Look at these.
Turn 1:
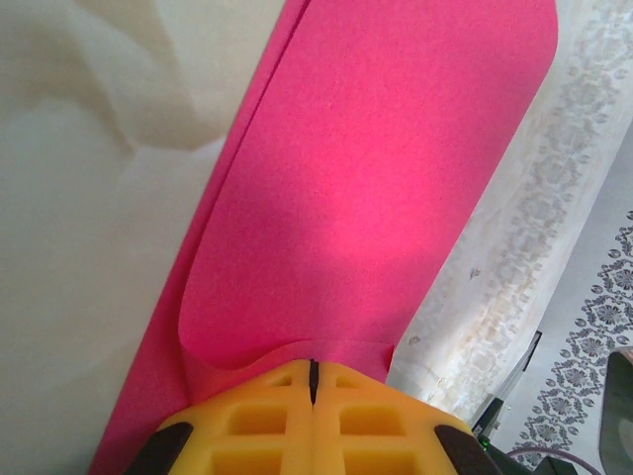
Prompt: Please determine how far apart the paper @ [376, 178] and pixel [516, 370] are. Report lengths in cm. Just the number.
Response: 59.2

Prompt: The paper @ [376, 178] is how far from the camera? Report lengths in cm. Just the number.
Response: 8.9

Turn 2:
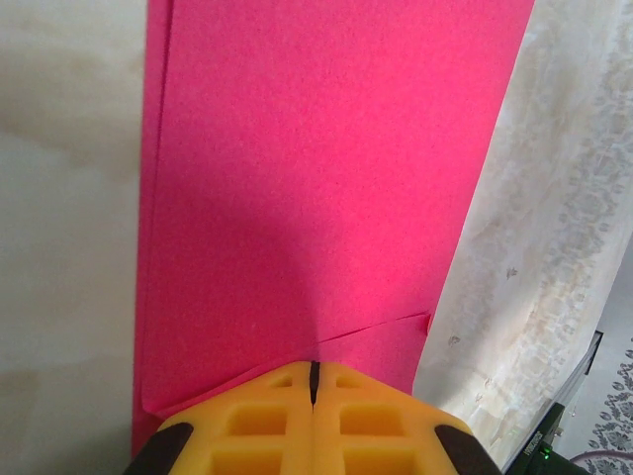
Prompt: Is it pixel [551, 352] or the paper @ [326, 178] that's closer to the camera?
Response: paper @ [326, 178]

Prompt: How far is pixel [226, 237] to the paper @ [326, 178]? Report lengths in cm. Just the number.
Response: 2.5

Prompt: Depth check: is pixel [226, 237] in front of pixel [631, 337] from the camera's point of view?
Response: Yes

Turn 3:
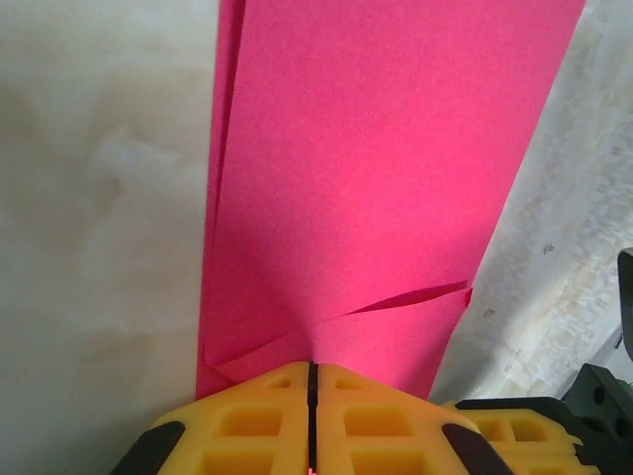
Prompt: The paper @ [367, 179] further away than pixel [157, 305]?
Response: Yes

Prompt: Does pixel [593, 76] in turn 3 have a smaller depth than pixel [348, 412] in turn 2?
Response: No

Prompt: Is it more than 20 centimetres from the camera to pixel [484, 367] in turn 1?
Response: Yes

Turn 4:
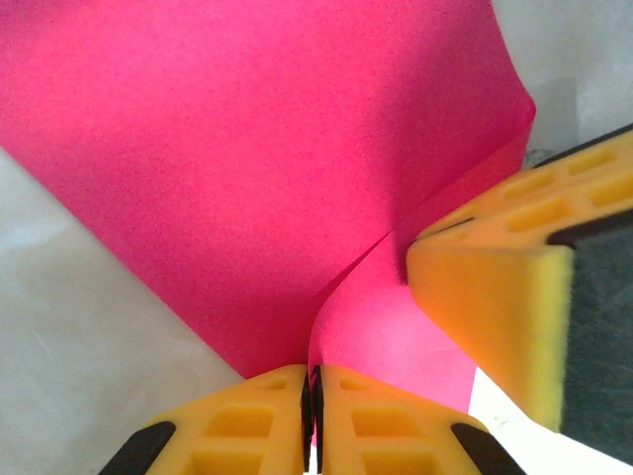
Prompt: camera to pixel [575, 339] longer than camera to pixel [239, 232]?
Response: No

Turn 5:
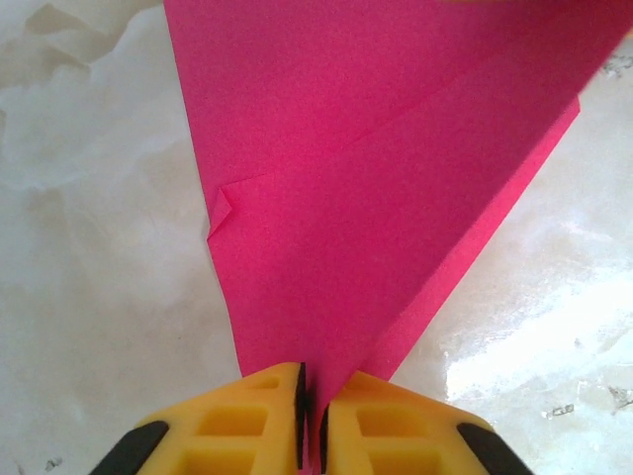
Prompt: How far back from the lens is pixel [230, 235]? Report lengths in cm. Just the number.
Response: 10.0

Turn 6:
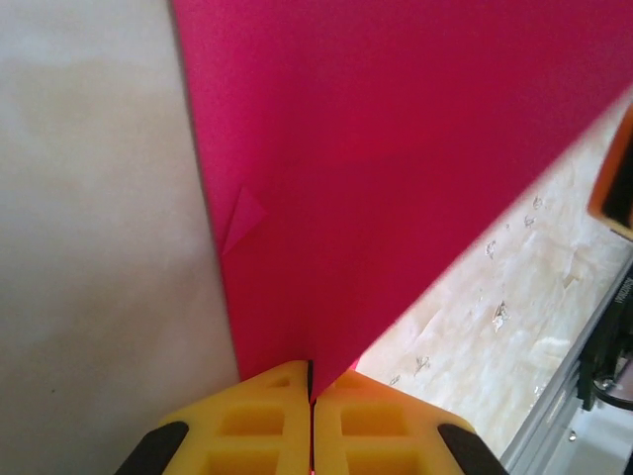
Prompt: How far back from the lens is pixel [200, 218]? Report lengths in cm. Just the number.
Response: 7.3

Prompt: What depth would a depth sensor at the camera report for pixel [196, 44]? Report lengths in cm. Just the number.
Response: 6.5

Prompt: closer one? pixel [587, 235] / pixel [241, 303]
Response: pixel [241, 303]

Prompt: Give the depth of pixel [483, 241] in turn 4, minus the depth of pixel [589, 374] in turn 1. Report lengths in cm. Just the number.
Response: -53.5

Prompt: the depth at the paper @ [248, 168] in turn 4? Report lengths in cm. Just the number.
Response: 7.7

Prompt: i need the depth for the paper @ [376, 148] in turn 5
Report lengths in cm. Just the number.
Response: 9.2

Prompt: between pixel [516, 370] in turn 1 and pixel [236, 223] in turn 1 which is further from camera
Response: pixel [516, 370] in turn 1

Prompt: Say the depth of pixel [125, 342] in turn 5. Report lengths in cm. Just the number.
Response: 10.5

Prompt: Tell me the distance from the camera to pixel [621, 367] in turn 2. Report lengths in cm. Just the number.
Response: 59.8

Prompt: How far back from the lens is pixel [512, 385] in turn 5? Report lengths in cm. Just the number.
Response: 9.8

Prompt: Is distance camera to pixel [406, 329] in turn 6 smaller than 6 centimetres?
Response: No

